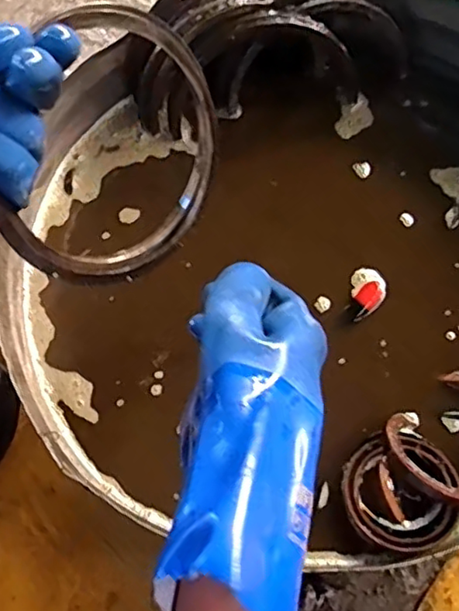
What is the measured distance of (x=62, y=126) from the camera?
58.9cm

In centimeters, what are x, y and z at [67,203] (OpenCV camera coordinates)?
(-16.4, -10.4, 59.8)

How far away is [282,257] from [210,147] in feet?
0.564

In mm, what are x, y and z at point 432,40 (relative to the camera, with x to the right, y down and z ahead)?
(211, -277, 636)

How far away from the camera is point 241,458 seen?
27.9cm

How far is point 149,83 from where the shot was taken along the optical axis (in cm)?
59.2

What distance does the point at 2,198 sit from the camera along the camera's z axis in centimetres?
34.9

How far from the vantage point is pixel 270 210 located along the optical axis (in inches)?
23.50

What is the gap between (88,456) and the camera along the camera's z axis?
0.502 m

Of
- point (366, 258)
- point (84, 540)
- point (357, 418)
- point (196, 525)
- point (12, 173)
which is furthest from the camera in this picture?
point (84, 540)

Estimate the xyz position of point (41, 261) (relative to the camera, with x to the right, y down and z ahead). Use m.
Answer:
(-0.120, -0.028, 0.374)

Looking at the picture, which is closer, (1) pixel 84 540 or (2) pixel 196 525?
(2) pixel 196 525

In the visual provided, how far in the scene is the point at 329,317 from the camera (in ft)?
1.821

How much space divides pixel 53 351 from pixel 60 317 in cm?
3.3

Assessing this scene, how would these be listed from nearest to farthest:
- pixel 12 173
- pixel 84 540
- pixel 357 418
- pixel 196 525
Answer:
pixel 196 525 → pixel 12 173 → pixel 357 418 → pixel 84 540

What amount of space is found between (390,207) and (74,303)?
32.2cm

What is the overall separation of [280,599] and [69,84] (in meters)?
0.486

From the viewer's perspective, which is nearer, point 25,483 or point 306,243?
point 306,243

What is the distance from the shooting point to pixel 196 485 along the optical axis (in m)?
0.280

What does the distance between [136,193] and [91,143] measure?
0.079m

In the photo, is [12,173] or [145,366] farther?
[145,366]

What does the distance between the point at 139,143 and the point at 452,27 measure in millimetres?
339

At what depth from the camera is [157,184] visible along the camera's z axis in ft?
2.003
